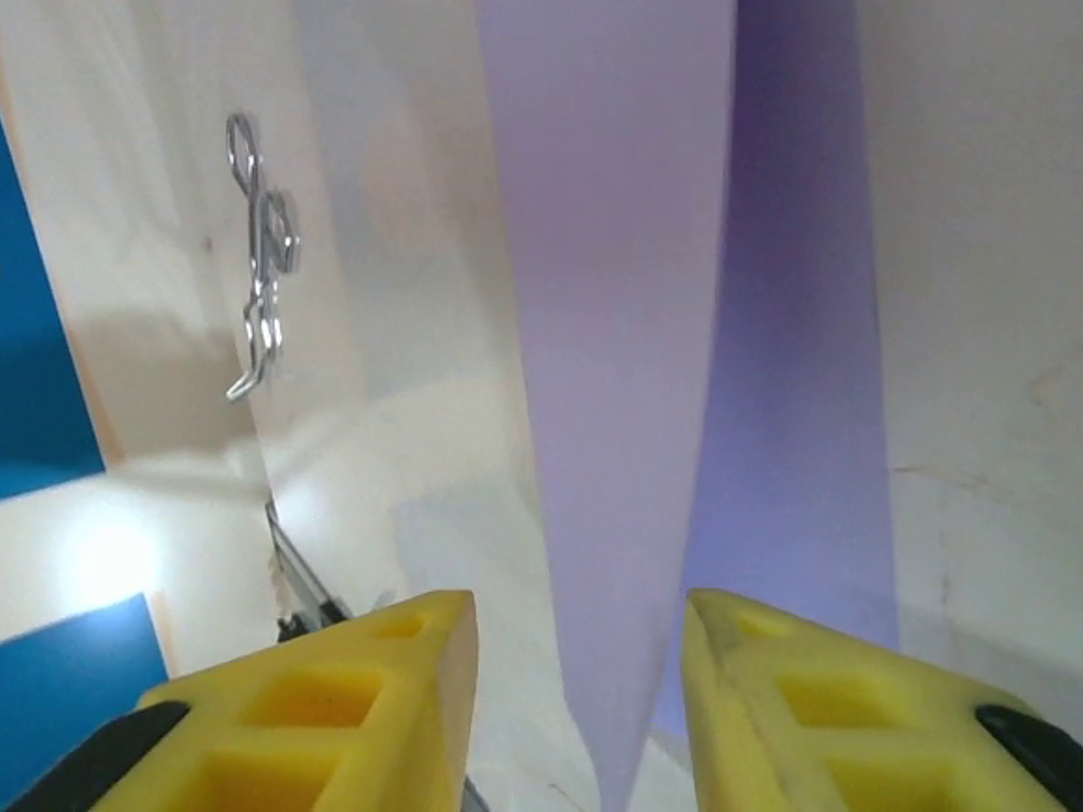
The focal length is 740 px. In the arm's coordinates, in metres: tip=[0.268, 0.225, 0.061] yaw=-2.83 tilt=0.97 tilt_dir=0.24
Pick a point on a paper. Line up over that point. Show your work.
Paper: at (604, 14)
Where the gripper would land: (847, 493)
Error right in the picture ≈ -0.069 m
Error up in the picture ≈ 0.075 m
Picture right, in the arm's axes = (cos(yaw), sin(yaw)) = (cos(-2.83), sin(-2.83)) = (-0.952, -0.307)
Picture up, in the arm's axes = (-sin(yaw), cos(yaw)) = (0.307, -0.952)
Move = error right × picture right + error up × picture up = -0.069 × (-0.952, -0.307) + 0.075 × (0.307, -0.952) = (0.089, -0.050) m
Target = tip + move = (0.268, 0.225) + (0.089, -0.050) = (0.357, 0.175) m
Length of the move = √(0.089² + (-0.050)²) = 0.102 m
Lined up already (within 0.02 m)? 0.102 ≥ 0.02, so no
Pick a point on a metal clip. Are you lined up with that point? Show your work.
Metal clip: at (271, 223)
Where the gripper would land: (847, 493)
Error right in the picture ≈ -0.386 m
Error up in the picture ≈ -0.025 m (measured in the arm's xy plane; from this camera angle, the point appears above the landing spot)
Picture right, in the arm's axes = (cos(yaw), sin(yaw)) = (cos(-2.83), sin(-2.83)) = (-0.952, -0.307)
Picture up, in the arm's axes = (-sin(yaw), cos(yaw)) = (0.307, -0.952)
Move = error right × picture right + error up × picture up = -0.386 × (-0.952, -0.307) + (-0.025) × (0.307, -0.952) = (0.360, 0.142) m
Target = tip + move = (0.268, 0.225) + (0.360, 0.142) = (0.628, 0.367) m
Length of the move = √(0.360² + 0.142²) = 0.387 m
Lined up (within 0.02 m)? 0.387 ≥ 0.02, so no
